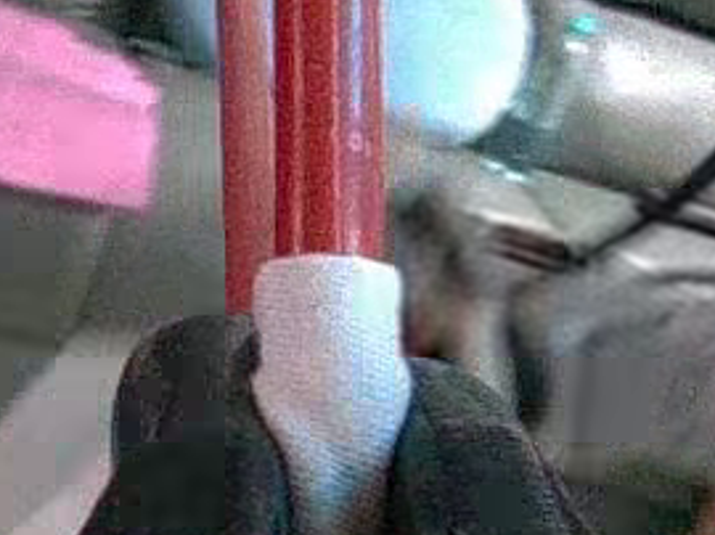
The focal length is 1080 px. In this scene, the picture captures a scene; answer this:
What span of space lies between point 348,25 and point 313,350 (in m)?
0.027

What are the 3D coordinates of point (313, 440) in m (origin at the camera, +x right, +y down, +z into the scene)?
(-0.003, 0.012, 0.076)

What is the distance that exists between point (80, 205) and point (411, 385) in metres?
0.860

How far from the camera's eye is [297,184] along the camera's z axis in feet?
0.279

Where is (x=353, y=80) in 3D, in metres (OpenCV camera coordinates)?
(-0.001, -0.015, 0.086)

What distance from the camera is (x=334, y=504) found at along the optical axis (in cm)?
7.5

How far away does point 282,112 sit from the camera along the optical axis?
0.088 meters

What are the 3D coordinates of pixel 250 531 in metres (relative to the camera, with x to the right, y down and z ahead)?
(-0.007, 0.016, 0.065)

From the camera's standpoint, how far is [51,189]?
2.906 feet

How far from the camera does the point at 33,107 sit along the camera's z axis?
38.56 inches

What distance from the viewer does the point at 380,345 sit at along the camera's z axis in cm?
8.0

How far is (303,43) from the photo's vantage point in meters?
0.087

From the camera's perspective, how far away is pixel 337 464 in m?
0.075

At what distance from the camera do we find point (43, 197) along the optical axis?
89.1cm
